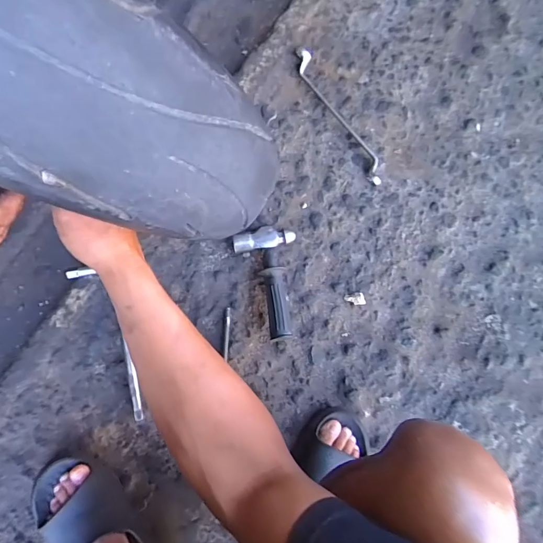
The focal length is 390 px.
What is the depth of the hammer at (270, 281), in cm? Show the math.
Edges: (275, 228), (271, 341)
Physical span parallel to the image plane ≈ 18.7 cm
Apparent span = √((275 - 271)² + (341 - 228)²) = 113 px
Depth = focal length × physical span / apparent span = 390 × 18.7 / 113 = 64.5 cm
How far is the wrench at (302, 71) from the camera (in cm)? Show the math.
Edges: (295, 51), (381, 184)
Physical span parallel to the image plane ≈ 28.6 cm
Apparent span = √((381 - 295)² + (184 - 51)²) = 158 px
Depth = focal length × physical span / apparent span = 390 × 28.6 / 158 = 70.6 cm
